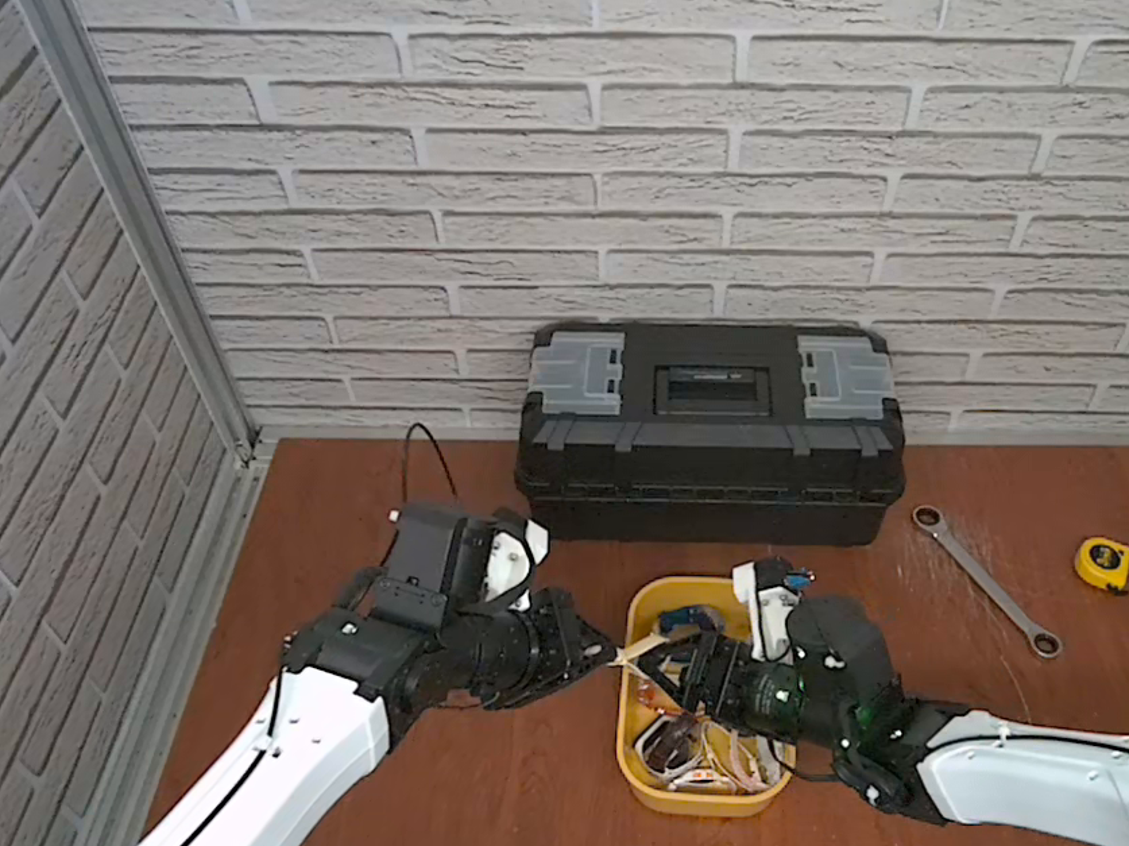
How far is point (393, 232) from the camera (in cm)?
104.7
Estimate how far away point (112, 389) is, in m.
0.982
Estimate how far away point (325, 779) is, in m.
0.519
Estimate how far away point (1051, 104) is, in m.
0.937
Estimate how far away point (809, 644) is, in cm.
69.5
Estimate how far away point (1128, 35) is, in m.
0.889
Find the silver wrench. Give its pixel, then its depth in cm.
(928, 517), 114.7 cm
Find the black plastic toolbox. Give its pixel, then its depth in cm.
(671, 432), 99.6 cm
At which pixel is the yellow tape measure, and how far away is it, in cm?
(1106, 561), 108.8 cm
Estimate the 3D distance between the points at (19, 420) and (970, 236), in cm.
94.2
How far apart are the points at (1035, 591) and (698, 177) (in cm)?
58.1
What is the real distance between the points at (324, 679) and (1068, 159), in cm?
87.6
